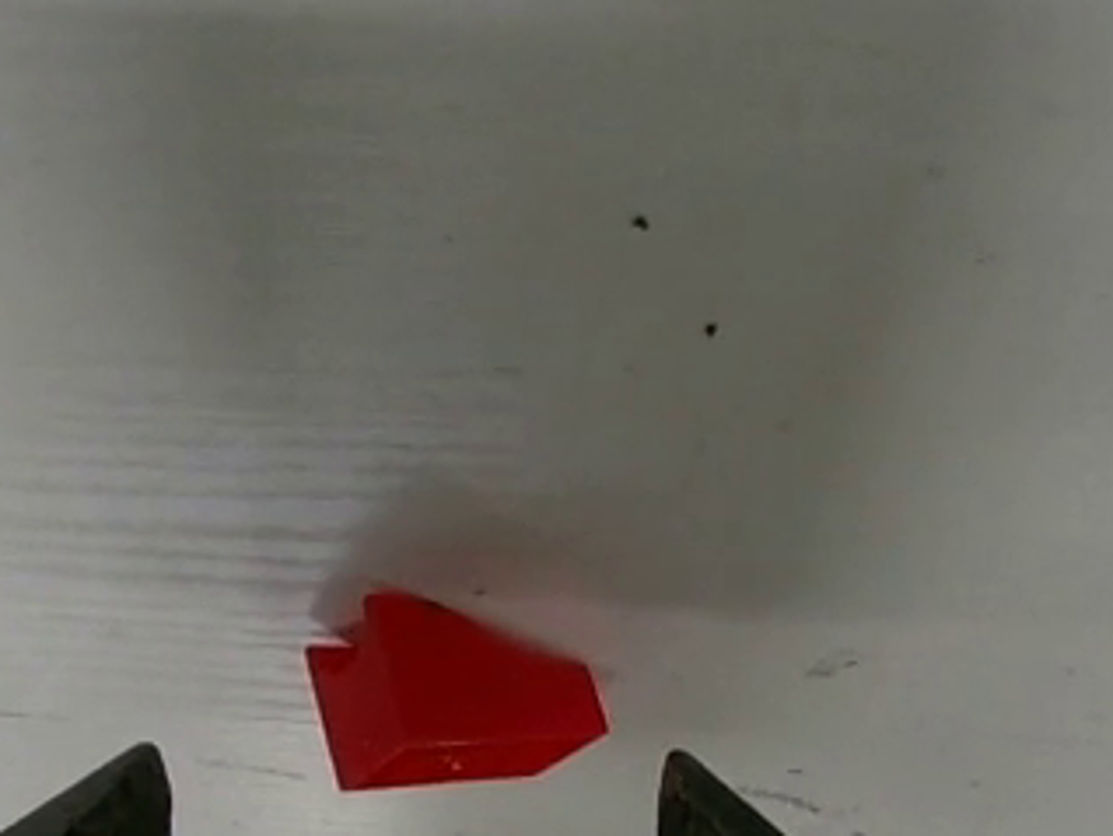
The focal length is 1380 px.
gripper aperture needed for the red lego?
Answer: 0.021 metres
